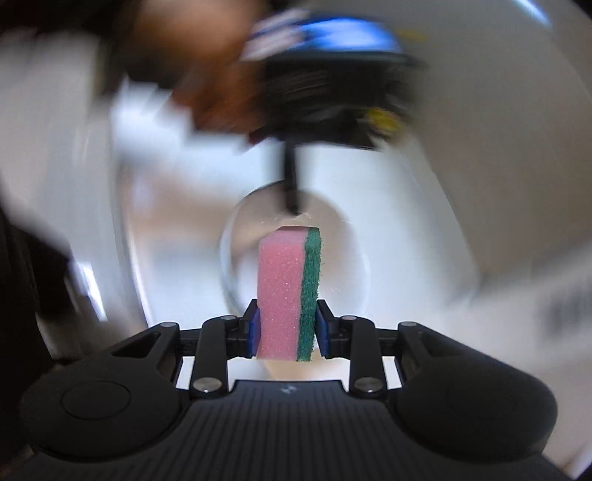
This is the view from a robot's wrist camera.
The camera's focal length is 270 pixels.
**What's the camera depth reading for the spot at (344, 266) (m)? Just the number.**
0.285

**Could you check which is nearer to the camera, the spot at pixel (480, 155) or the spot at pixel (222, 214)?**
spot at pixel (222, 214)

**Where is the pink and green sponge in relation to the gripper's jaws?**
Between the jaws

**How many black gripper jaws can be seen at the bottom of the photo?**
There are two black gripper jaws.

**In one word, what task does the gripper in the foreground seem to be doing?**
Cleaning

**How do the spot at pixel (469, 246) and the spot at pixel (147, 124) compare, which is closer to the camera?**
spot at pixel (147, 124)

